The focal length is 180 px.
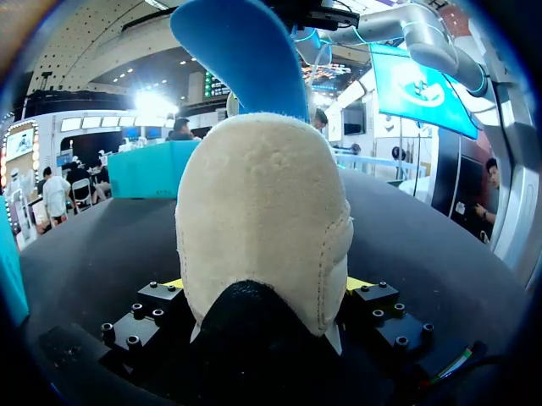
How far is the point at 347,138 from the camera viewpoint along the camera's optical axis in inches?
191.63

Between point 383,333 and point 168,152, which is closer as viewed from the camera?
point 383,333

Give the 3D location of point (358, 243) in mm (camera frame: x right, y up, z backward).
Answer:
(113, -46, -203)

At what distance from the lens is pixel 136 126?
14.286 feet

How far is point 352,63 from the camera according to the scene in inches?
155.04

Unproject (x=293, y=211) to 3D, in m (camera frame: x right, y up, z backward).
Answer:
(0.007, -0.001, -0.053)

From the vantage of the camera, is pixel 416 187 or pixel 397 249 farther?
pixel 416 187

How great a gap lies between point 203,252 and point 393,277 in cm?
17.3

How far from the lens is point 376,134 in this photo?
12.581ft

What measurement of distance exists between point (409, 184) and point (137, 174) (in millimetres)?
2174

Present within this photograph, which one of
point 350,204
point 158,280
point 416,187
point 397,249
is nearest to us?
point 158,280

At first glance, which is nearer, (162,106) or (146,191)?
(146,191)

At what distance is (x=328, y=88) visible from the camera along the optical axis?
498.3cm

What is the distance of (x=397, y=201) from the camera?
1.181 feet

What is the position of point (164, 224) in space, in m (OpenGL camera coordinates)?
(-0.171, -0.029, -0.258)

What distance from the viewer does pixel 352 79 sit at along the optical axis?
14.499 ft

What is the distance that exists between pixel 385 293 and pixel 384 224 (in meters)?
0.234

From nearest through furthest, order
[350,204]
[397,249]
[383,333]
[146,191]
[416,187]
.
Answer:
[383,333]
[397,249]
[350,204]
[146,191]
[416,187]

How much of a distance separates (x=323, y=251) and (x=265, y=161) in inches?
1.32

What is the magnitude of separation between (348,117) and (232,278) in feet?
19.004

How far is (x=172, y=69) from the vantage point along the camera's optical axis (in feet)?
14.200

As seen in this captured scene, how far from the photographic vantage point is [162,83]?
14.512ft

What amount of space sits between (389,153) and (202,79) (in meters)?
6.853
